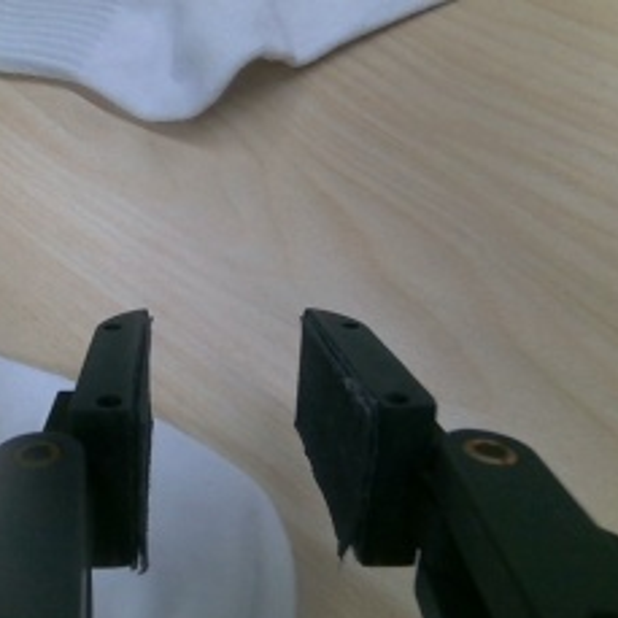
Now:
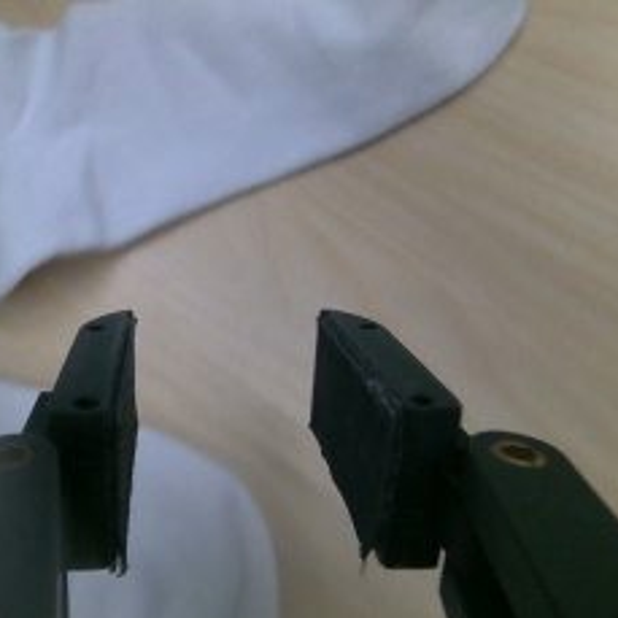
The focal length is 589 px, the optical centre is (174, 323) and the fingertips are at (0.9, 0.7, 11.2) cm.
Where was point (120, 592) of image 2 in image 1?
[141, 590]
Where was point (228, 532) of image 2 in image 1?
[243, 528]
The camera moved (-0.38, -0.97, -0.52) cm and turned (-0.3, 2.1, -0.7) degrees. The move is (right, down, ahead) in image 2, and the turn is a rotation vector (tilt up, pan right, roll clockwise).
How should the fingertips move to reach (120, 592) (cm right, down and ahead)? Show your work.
Same point in image 1: (141, 590)
Lens distortion: small
Corrected for the turn = (141, 590) rotated by (0.3, -2.1, 0.7) degrees = (116, 586)
Parallax in y = 586 - 592 = -6 px, too small to triangulate
Estimated depth ≈ 14.2 cm
Right of the camera = (x - centre x) * depth / focal length = (120 - 174) * 14.2 / 589 = -1.3 cm
Down from the camera = (y - centre y) * depth / focal length = (592 - 323) * 14.2 / 589 = 6.5 cm
From the fingertips = (right, down, depth) - fingertips = (-1.3, 6.5, 14.2) - (0.9, 0.7, 11.2) = (-2.2, 5.8, 3.0) cm
Between the fingers? no
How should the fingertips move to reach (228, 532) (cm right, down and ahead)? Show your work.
Same point in image 1: (243, 528)
Lens distortion: small
Corrected for the turn = (243, 528) rotated by (0.3, -2.1, 0.7) degrees = (219, 525)
Parallax in x = 219 - 228 = -9 px, too small to triangulate
Estimated depth ≈ 14.4 cm
Right of the camera = (x - centre x) * depth / focal length = (228 - 174) * 14.4 / 589 = 1.3 cm
Down from the camera = (y - centre y) * depth / focal length = (532 - 323) * 14.4 / 589 = 5.1 cm
From the fingertips = (right, down, depth) - fingertips = (1.3, 5.1, 14.4) - (0.9, 0.7, 11.2) = (0.4, 4.4, 3.2) cm
Between the fingers? no
